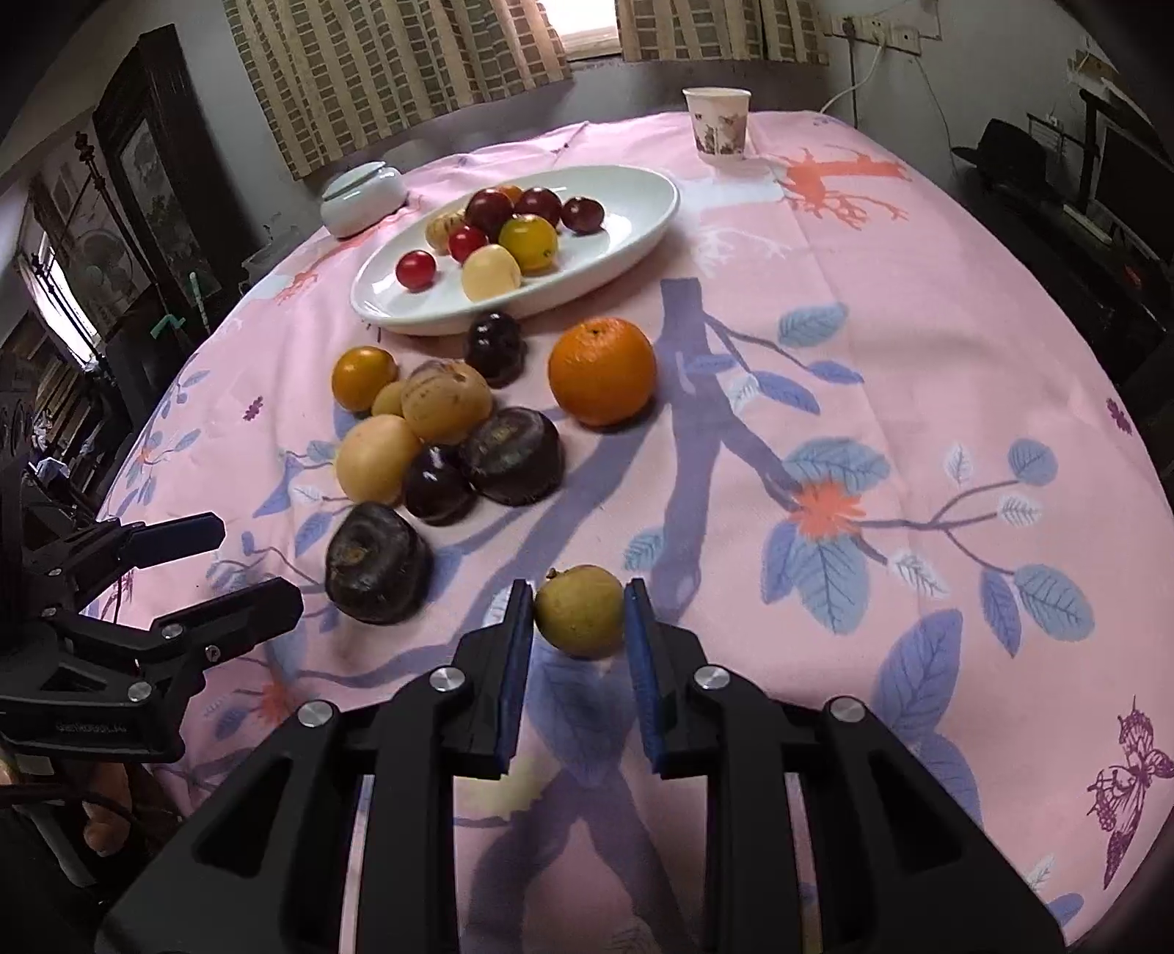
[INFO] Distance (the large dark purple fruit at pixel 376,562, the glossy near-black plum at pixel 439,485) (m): 0.039
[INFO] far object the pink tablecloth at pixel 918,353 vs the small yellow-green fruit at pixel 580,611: pink tablecloth
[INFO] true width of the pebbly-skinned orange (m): 0.044
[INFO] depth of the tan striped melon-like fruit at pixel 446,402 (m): 0.185
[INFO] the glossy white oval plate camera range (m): 0.298
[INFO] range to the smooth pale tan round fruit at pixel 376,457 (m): 0.180
